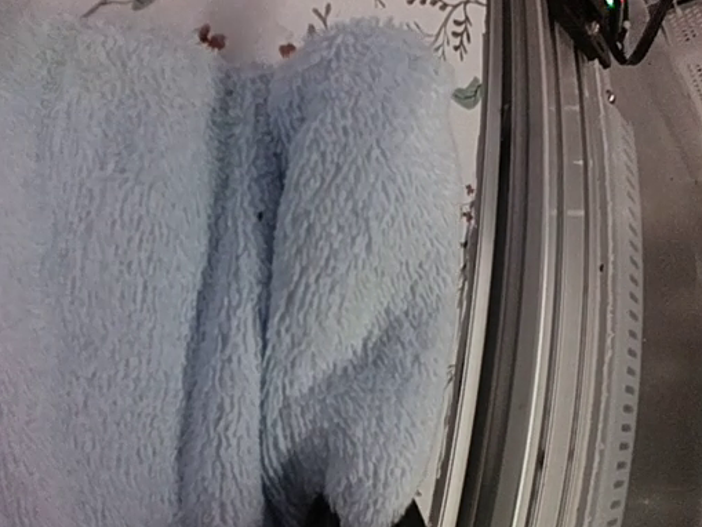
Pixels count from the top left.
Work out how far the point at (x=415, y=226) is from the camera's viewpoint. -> 9.3 cm
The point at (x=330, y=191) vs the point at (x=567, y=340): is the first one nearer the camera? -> Yes
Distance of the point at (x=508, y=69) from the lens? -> 19.2 cm
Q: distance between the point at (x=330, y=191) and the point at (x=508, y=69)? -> 14.8 cm
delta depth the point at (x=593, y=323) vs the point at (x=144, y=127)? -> 11.8 cm
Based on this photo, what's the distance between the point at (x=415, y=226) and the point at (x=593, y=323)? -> 15.8 cm
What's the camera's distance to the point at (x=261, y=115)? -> 10.1 cm
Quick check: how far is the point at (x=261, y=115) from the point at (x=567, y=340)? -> 15.9 cm
